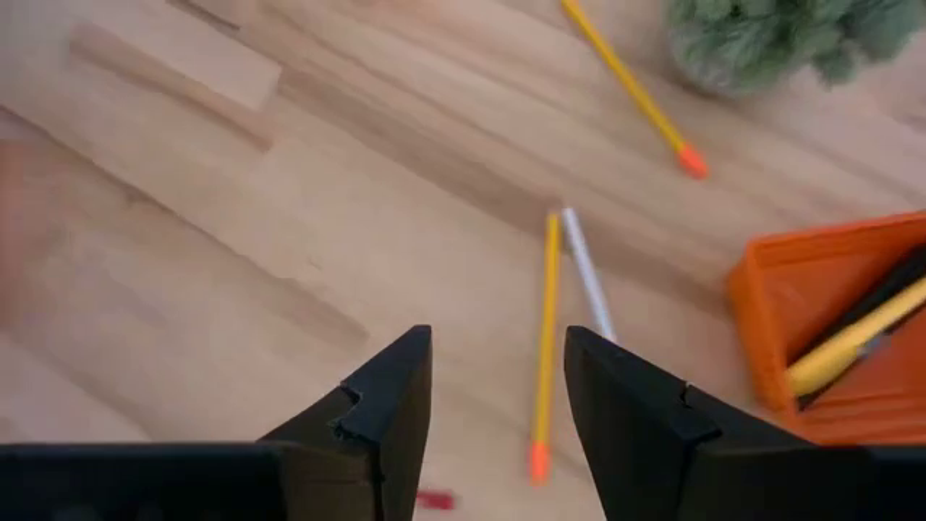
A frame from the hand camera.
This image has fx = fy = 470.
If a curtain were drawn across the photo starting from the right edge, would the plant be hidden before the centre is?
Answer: yes
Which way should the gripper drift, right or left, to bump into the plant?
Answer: right
